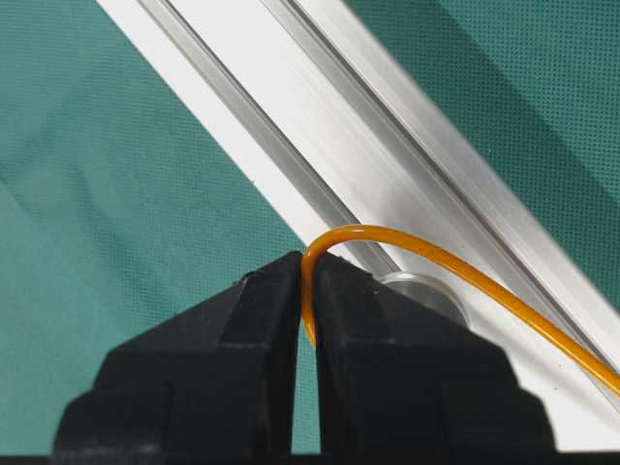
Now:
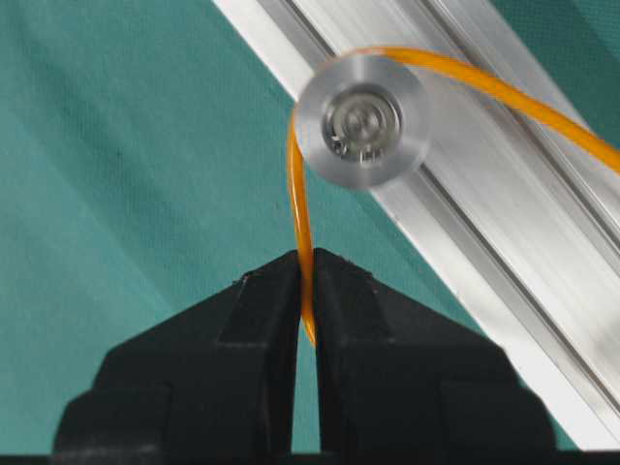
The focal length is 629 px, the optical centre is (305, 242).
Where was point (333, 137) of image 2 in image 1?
hidden
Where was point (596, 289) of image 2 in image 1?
out of view
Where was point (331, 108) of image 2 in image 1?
hidden
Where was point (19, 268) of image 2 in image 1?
hidden
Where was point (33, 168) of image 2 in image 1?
[96, 323]
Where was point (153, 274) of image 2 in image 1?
hidden
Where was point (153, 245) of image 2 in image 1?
hidden
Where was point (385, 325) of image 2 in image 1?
on the gripper
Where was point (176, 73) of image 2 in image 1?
[227, 240]
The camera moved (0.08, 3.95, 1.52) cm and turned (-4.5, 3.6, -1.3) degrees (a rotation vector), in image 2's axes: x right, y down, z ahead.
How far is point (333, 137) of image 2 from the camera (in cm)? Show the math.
In image 1: hidden, so can't triangulate
Depth ≈ 15.1 cm
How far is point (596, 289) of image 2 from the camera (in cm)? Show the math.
In image 1: out of view, so can't triangulate
Depth ≈ 19.3 cm
